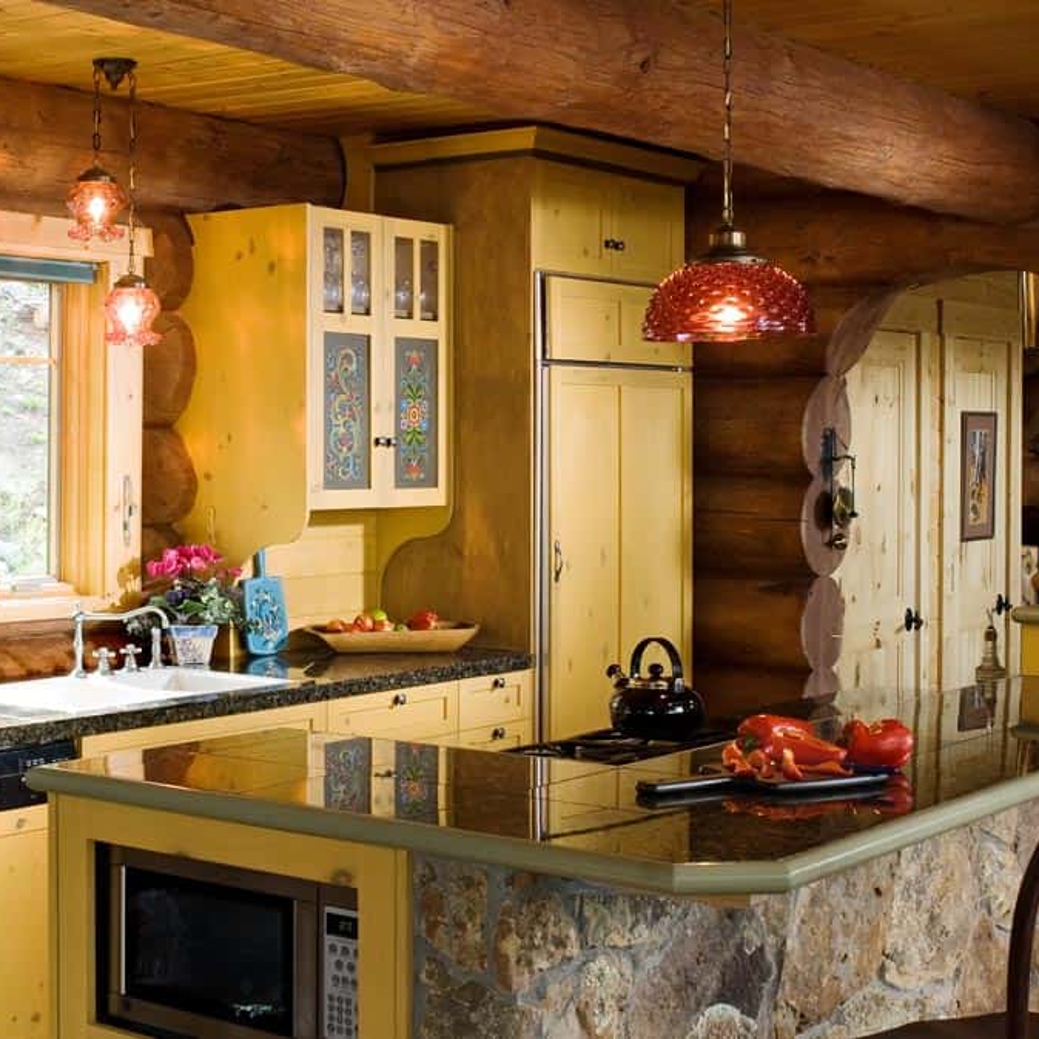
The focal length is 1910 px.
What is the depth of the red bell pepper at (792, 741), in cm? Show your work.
Edges: (738, 726), (846, 758)
True span ≈ 18.2 cm
Span in the image = √((846 − 738)² + (758 − 726)²) = 113 px
Depth = focal length × true span / span in the image = 1910 × 18.2 / 113 = 307.6 cm
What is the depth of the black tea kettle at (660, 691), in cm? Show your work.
Edges: (655, 635), (655, 739)
True span ≈ 22.8 cm
Span in the image = 739 − 635 = 104 px
Depth = focal length × true span / span in the image = 1910 × 22.8 / 104 = 418.7 cm
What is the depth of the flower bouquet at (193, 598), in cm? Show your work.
Edges: (193, 544), (193, 667)
True span ≈ 36.2 cm
Span in the image = 667 − 544 = 123 px
Depth = focal length × true span / span in the image = 1910 × 36.2 / 123 = 562.1 cm
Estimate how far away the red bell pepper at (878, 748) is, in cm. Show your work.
Edges: (843, 744), (914, 744)
True span ≈ 11.5 cm
Span in the image = 914 − 843 = 71 px
Depth = focal length × true span / span in the image = 1910 × 11.5 / 71 = 309.4 cm
